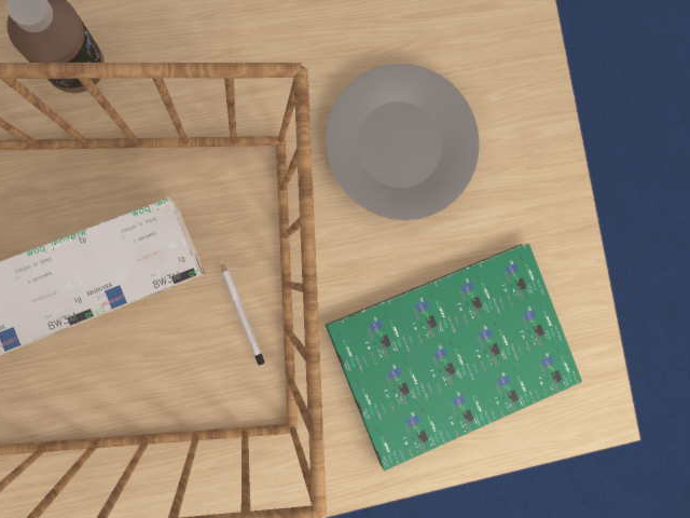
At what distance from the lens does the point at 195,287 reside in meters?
0.549

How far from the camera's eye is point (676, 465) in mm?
1404

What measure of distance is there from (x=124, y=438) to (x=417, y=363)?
0.295 metres

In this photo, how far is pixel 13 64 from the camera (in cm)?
33.1

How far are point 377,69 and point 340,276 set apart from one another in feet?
0.699

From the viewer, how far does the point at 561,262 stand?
619 mm

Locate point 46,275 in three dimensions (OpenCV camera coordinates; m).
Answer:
(-0.252, 0.014, 0.458)

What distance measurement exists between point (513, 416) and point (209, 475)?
320mm

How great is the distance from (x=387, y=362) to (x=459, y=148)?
232 millimetres

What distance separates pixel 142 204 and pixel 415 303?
28.9cm

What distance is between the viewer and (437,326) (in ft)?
1.884

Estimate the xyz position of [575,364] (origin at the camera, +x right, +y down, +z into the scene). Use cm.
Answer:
(23.8, 10.9, 60.0)

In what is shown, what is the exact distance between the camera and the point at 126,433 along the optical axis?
0.534m

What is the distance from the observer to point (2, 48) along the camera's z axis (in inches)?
20.53

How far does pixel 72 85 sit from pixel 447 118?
1.219ft

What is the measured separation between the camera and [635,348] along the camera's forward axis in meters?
1.393

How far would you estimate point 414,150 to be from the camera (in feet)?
1.933

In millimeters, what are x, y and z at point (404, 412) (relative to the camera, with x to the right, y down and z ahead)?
(59, 154, 566)
